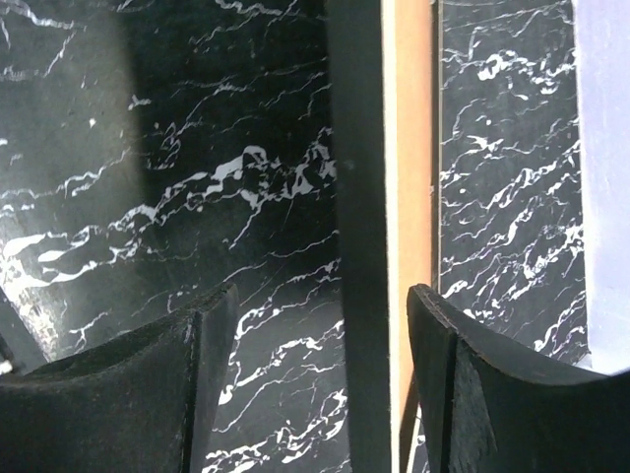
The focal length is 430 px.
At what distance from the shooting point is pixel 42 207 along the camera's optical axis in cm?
30.9

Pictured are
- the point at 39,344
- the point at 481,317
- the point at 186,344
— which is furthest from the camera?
the point at 481,317

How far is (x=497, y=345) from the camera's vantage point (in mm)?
86

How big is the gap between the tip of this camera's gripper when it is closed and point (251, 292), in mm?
257

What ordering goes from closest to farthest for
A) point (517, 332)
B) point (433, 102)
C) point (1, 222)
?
point (1, 222) < point (433, 102) < point (517, 332)

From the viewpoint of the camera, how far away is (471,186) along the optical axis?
0.515 metres

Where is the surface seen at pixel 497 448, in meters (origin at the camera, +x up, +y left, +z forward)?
(-0.035, -0.030, 0.067)

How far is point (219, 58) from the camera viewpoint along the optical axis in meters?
0.346

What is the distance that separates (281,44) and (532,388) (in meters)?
0.369

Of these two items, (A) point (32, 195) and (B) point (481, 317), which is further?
(B) point (481, 317)

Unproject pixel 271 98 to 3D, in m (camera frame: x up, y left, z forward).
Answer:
(0.119, 0.037, 0.373)

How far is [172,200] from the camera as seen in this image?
350mm

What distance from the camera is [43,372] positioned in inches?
3.20

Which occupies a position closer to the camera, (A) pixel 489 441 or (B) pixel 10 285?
(A) pixel 489 441

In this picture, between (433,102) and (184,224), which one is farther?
(433,102)

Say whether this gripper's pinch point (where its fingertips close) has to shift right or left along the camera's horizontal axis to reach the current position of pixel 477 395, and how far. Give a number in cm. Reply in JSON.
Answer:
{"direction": "right", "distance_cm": 2.7}

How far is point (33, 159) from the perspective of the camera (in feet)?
0.988

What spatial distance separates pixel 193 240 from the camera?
36.3 cm

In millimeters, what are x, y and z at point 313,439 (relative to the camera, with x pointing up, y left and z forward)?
(-223, 1, 466)

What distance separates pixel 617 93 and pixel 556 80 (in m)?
0.084

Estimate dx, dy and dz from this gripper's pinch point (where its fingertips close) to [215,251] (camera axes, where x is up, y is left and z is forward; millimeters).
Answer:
(6, 87, 225)

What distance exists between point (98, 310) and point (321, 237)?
201 mm

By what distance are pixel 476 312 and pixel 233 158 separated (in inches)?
15.34

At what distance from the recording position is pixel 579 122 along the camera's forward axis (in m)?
0.602

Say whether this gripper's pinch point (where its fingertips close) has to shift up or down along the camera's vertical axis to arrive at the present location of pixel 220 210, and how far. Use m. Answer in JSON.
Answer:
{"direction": "up", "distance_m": 0.041}

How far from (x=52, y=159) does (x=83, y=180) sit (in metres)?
0.023

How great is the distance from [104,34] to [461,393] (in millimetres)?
332
